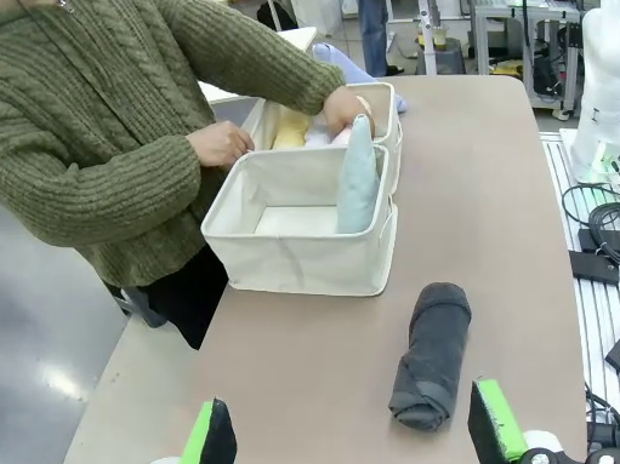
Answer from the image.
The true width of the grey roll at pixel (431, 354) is 75 mm.
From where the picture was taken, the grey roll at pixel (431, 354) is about 532 mm away.
